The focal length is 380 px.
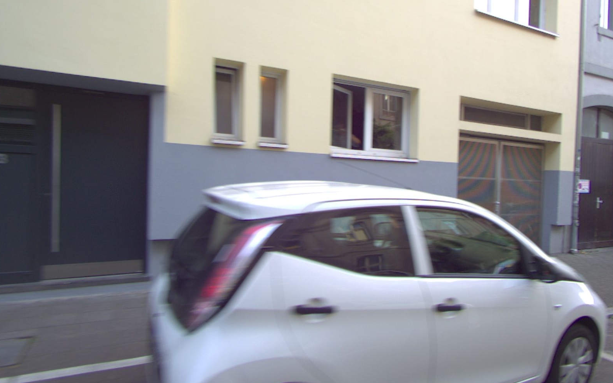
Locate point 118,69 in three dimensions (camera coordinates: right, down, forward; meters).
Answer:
(-2.06, -1.30, 4.28)

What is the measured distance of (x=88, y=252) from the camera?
4.60m

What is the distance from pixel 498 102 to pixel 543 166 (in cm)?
221

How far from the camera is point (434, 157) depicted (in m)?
6.50

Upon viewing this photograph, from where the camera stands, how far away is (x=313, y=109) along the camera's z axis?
5521 mm

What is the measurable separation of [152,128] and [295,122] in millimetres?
1854

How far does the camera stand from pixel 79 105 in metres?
4.55

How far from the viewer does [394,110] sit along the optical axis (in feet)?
22.4

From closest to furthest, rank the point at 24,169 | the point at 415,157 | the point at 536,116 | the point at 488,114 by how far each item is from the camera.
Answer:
the point at 24,169 < the point at 415,157 < the point at 488,114 < the point at 536,116

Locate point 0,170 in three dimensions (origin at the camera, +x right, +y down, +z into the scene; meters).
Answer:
(-3.32, -0.22, 4.31)

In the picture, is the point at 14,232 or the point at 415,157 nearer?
the point at 14,232

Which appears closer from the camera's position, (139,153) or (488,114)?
(139,153)

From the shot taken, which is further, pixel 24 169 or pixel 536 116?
pixel 536 116

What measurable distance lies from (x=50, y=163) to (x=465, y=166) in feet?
21.6

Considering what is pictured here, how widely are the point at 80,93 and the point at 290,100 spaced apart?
2.53 m

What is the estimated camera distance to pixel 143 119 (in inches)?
190

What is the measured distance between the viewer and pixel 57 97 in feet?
14.7

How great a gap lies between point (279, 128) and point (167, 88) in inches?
62.2

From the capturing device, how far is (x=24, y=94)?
15.0ft

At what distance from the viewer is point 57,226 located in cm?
449

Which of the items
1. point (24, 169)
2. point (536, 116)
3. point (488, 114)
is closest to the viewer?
point (24, 169)

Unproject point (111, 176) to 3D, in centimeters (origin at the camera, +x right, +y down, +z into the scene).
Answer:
(-236, -18, 474)

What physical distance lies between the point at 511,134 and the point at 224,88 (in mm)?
5495
